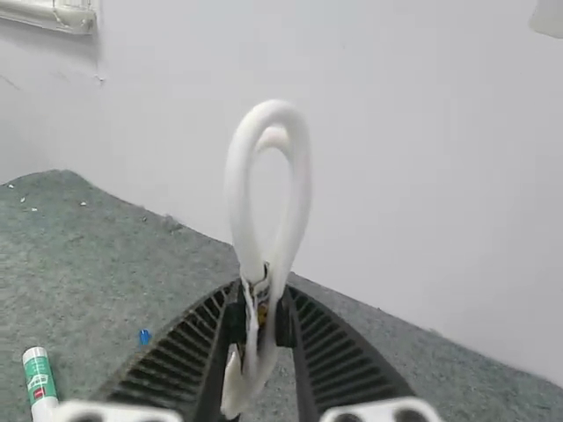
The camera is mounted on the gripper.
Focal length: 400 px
Q1. please estimate depth for the surface at (77, 246)
In metres, please. Answer in a sentence.
A1. The range from the camera to the surface at (77, 246) is 0.566 m.

Q2. Estimate the distance between the camera and the surface at (316, 12). In metres, please. Answer in a sentence.
A2. The depth at the surface at (316, 12) is 0.438 m.

Q3. the surface at (354, 291) vs the surface at (65, 88), which is further away
Answer in a sentence.
A3. Out of the surface at (354, 291) and the surface at (65, 88), the one further from the camera is the surface at (65, 88).

